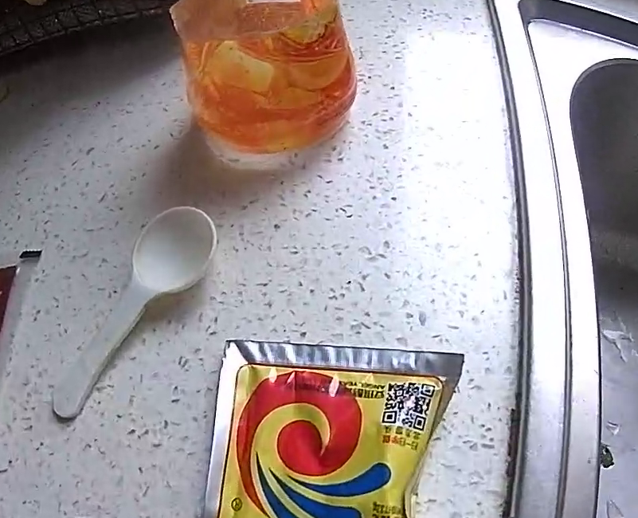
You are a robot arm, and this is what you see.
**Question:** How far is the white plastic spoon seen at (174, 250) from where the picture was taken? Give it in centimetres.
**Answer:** It's 15.1 cm away.

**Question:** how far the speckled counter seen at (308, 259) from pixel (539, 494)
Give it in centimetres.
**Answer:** Roughly 9.7 cm in a straight line.

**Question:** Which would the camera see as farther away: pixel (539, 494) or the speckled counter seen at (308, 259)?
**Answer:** The speckled counter seen at (308, 259) is more distant.

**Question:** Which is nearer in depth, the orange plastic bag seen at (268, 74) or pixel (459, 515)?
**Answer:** Pixel (459, 515) is nearer the lens.

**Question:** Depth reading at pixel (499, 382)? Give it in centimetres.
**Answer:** 12.6 cm, roughly.

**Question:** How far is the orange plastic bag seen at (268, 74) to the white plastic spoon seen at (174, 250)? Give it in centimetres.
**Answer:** About 6.3 cm.

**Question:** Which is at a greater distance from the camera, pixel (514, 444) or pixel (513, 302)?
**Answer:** Pixel (513, 302) is more distant.

